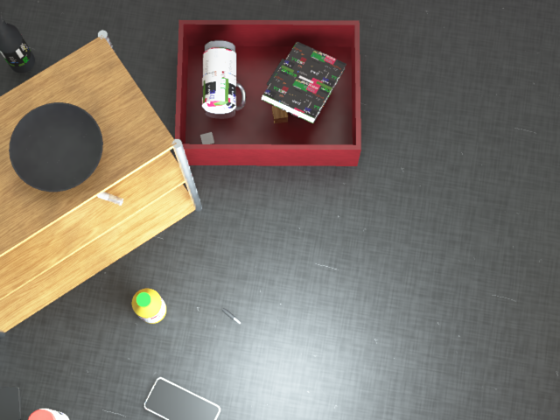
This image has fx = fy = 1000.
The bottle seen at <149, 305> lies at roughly 6.7 ft from the camera.
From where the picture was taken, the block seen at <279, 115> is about 7.4 ft away.
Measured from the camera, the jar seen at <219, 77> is 7.0 ft away.
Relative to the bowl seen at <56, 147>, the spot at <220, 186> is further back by 1.5 ft.
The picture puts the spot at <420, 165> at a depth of 7.4 ft.
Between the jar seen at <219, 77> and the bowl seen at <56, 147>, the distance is 1.6 ft.
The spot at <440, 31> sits 7.6 ft from the camera.
